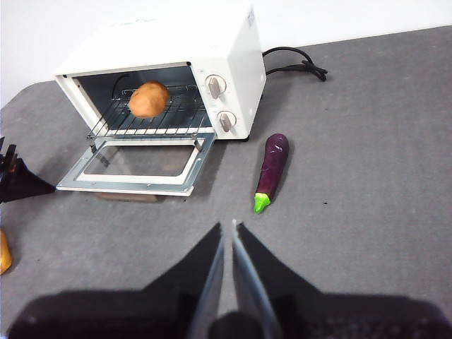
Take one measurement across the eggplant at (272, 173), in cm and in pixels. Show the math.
Physical size: about 3.5 cm
Edges: (260, 171), (280, 175)
Size in the image = sqrt((280 - 260)^2 + (175 - 171)^2) = 20 px
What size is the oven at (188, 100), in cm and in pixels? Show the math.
Physical size: about 38.3 cm
Edges: (72, 102), (259, 99)
Size in the image = sqrt((259 - 72)^2 + (102 - 99)^2) = 187 px
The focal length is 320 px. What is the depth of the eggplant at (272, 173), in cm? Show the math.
Depth = focal length * physical size / size in the image = 320 * 3.5 / 20 = 56.0 cm
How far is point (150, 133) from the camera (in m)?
0.676
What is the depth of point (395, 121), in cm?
59.3
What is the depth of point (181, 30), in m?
0.606
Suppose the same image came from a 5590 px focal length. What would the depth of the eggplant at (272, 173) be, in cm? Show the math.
Depth = focal length * physical size / size in the image = 5590 * 3.5 / 20 = 978.2 cm
